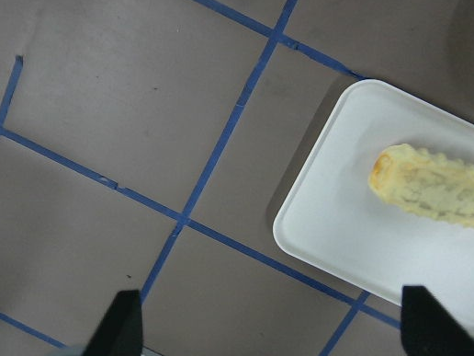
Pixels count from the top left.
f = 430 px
Prompt: For this frame, decide whether the end effector is aligned with the plate at [332, 223] to within 5 cm. Answer yes or no.
Response: No.

Prompt: Do you need to move left to be aligned with the bread at [438, 188]? Answer yes or no.
Response: No.

Prompt: Along the gripper's pointing direction, how far is the fingertip plane from the plate at [332, 223]?
Response: Roughly 32.6 cm.

Prompt: What is the forward (approach-axis) distance from the jaw tips to the bread at [438, 188]?
Response: Roughly 26.9 cm.

